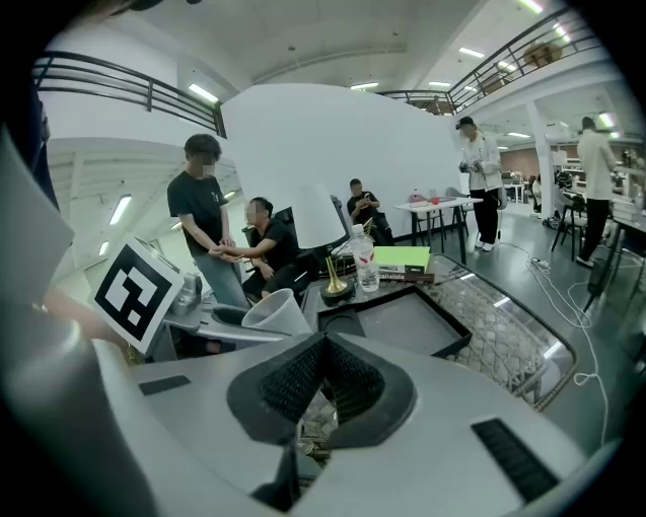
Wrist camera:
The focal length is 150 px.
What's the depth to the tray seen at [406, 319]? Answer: about 33.8 cm
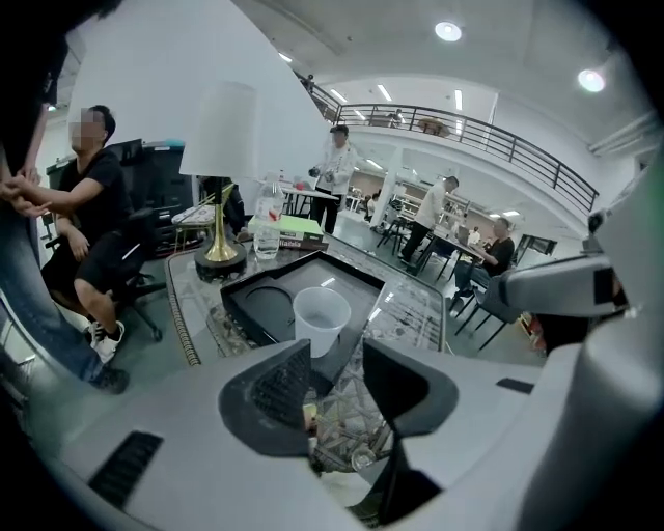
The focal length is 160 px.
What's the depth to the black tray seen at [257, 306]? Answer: about 23.9 cm
